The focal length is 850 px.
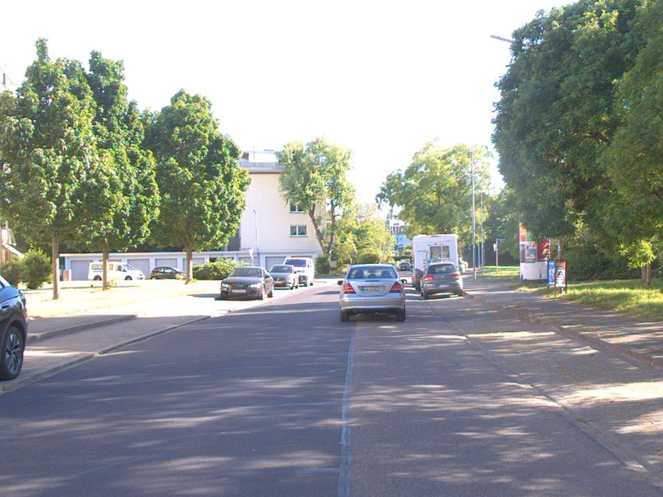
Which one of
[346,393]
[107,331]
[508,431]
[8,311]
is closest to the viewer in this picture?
[508,431]

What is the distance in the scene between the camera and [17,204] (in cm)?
3072

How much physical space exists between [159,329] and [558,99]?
11.9 metres

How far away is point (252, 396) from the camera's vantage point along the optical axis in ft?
32.4

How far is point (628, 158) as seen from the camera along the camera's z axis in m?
16.9

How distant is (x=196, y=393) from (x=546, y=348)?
697 centimetres

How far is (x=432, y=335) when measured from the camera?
1789cm

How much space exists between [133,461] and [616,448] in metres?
4.01

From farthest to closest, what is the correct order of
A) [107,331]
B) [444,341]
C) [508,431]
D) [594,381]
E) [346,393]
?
[107,331] > [444,341] > [594,381] > [346,393] > [508,431]

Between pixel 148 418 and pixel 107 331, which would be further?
pixel 107 331

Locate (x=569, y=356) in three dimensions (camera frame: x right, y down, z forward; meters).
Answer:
(3.79, 1.65, 13.34)

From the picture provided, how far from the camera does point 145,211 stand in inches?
1668

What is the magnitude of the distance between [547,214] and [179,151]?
3947 centimetres

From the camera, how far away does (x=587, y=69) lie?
2267 centimetres

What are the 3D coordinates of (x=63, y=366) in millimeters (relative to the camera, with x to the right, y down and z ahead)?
(-4325, 1819, 13961)

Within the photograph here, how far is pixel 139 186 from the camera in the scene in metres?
44.5

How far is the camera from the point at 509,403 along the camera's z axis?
9.35 m

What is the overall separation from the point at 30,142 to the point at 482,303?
17048mm

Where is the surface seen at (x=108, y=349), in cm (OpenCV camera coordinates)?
(-431, 186, 1665)

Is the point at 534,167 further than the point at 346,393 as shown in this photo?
Yes

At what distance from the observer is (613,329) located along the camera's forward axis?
16.2 metres

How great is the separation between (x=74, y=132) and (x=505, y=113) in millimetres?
16367

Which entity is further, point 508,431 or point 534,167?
point 534,167
